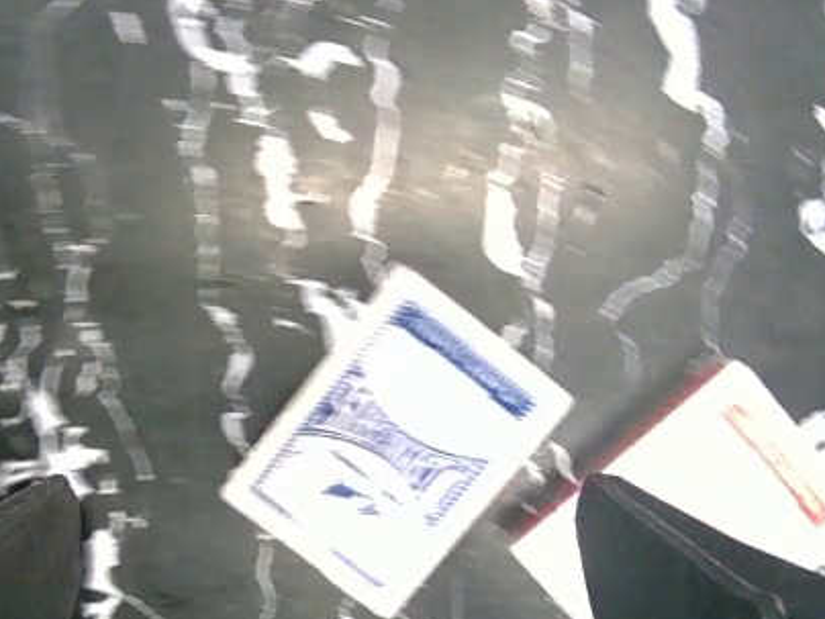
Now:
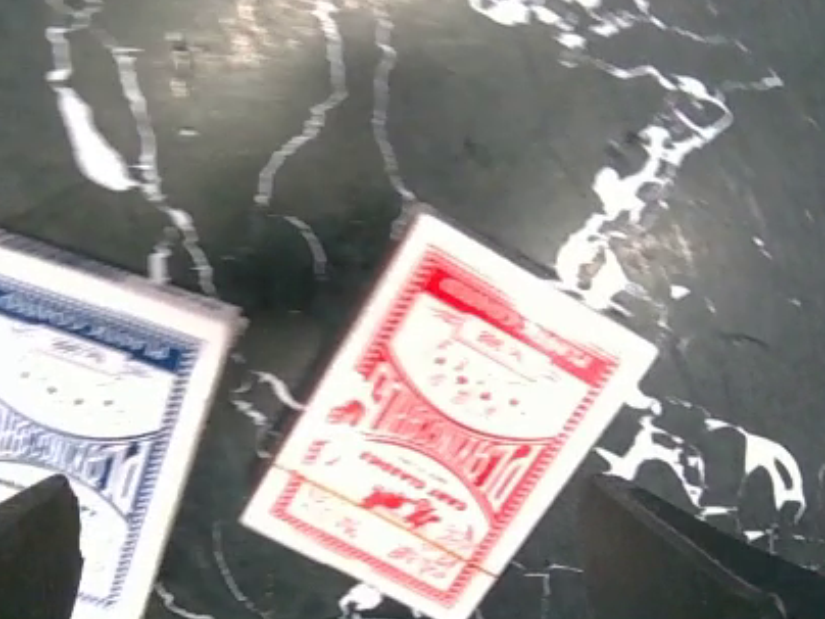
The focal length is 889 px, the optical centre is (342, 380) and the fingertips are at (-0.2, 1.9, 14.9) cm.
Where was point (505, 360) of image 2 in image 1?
[758, 487]
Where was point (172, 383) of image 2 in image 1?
[510, 424]
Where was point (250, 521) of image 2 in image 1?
[510, 558]
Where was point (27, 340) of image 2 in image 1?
[415, 355]
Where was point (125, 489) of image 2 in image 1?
[434, 495]
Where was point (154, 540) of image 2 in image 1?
[440, 544]
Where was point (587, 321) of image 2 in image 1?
out of view
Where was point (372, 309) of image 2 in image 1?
[666, 420]
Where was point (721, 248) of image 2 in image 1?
out of view
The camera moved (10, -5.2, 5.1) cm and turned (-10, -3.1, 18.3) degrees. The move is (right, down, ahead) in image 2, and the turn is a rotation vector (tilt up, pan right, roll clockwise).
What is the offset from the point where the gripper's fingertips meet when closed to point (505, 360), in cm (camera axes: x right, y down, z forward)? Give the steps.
Same point in image 1: (758, 487)
Lens distortion: small
Corrected for the turn = (758, 487) rotated by (10, 3.1, -18.3) degrees = (809, 186)
Shift in x = 809 − 505 = 304 px
Pixels from centre = 809 − 342 = 467 px
Depth = (focal length × move right − pixels from centre × move ahead) / shift = (889 × 10 − 467 × 5.1) / 304 = (8890 − 2381.7) / 304 = 6508.3 / 304 = 21.4 cm
Right of the camera = (x − centre x) × depth / focal length = (505 − 342) × 21.4 / 889 = 3.9 cm
Down from the camera = (y − centre y) × depth / focal length = (360 − 380) × 21.4 / 889 = -0.5 cm
From the fingertips = (right, down, depth) − fingertips = (3.9, -0.5, 21.4) − (-0.2, 1.9, 14.9) = (4.1, -2.4, 6.5) cm
Between the fingers? no
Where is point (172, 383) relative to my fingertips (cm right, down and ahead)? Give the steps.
Same point in image 1: (510, 424)
Lens distortion: small
Corrected for the turn = (510, 424) rotated by (10, 3.1, -18.3) degrees = (542, 206)
Shift in x = 542 − 172 = 370 px
Pixels from centre = 542 − 342 = 200 px
Depth = (focal length × move right − pixels from centre × move ahead) / shift = (889 × 10 − 200 × 5.1) / 370 = (8890 − 1020) / 370 = 7870 / 370 = 21.3 cm
Right of the camera = (x − centre x) × depth / focal length = (172 − 342) × 21.3 / 889 = -4.1 cm
Down from the camera = (y − centre y) × depth / focal length = (383 − 380) × 21.3 / 889 = 0.1 cm
From the fingertips = (right, down, depth) − fingertips = (-4.1, 0.1, 21.3) − (-0.2, 1.9, 14.9) = (-3.9, -1.8, 6.4) cm
Between the fingers? no
